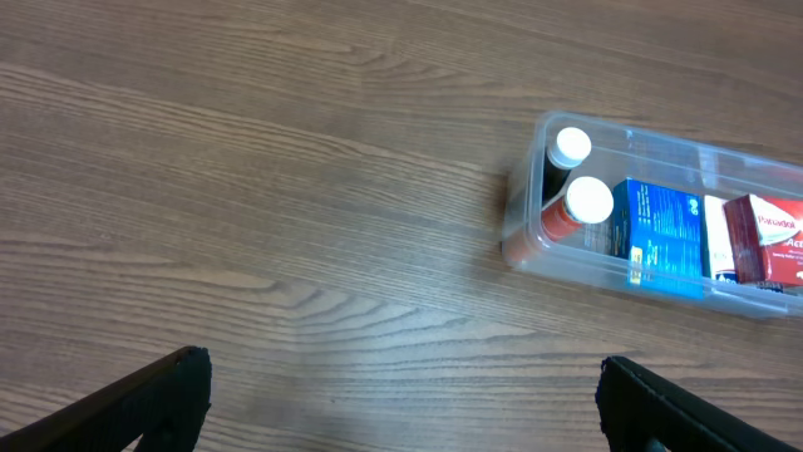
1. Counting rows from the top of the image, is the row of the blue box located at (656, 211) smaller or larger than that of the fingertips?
smaller
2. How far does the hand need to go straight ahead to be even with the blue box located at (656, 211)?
approx. 30.9 cm
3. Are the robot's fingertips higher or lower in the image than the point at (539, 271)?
lower
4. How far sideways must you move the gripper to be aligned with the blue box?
25.9 cm right
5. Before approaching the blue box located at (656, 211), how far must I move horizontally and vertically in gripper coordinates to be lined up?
25.9 cm right, then 9.6 cm down
